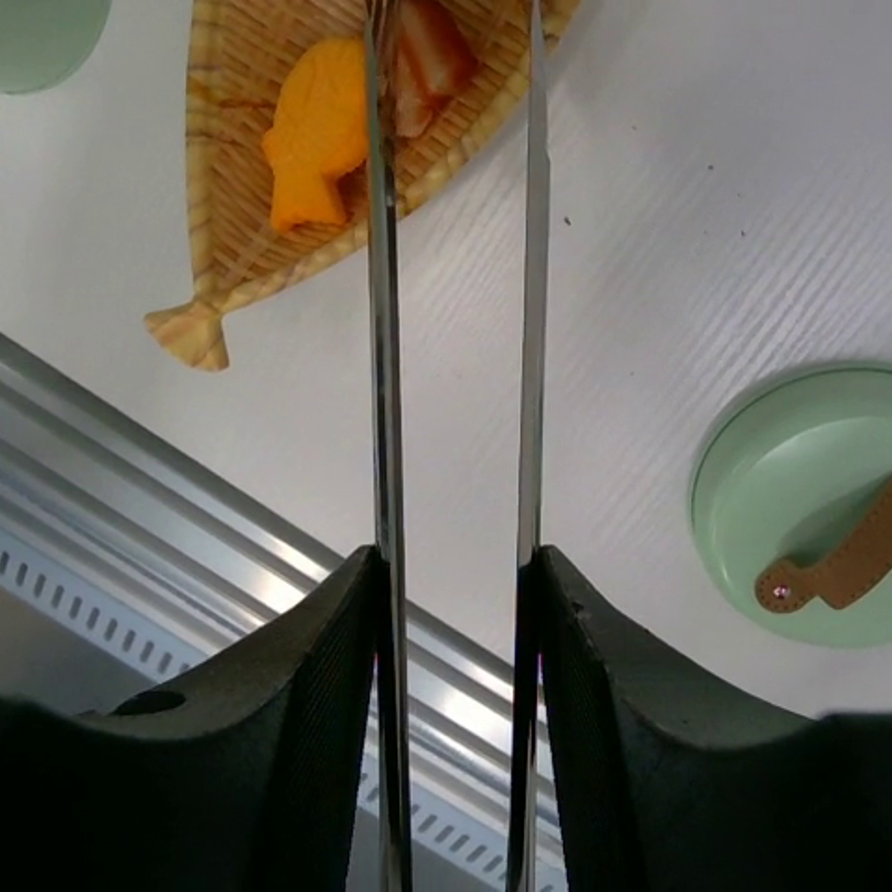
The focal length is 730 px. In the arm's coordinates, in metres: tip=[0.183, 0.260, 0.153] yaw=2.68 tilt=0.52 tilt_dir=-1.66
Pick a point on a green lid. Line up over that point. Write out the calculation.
Green lid: pixel (794, 469)
Going straight down, the gripper lands at: (534, 369)
Error right in the picture ~ 0.093 m
Error up in the picture ~ -0.024 m
Picture right, in the arm's axes = (cos(yaw), sin(yaw)) = (cos(2.68), sin(2.68)) = (-0.895, 0.445)
Picture up, in the arm's axes = (-sin(yaw), cos(yaw)) = (-0.445, -0.895)
Move = error right * picture right + error up * picture up = 0.093 * (-0.895, 0.445) + (-0.024) * (-0.445, -0.895) = (-0.073, 0.063) m
Goal = tip + move = (0.183, 0.260) + (-0.073, 0.063) = (0.110, 0.323) m
Length of the move = sqrt((-0.073)**2 + 0.063**2) = 0.096 m
Already lined up (within 0.02 m)? 0.096 >= 0.02, so no
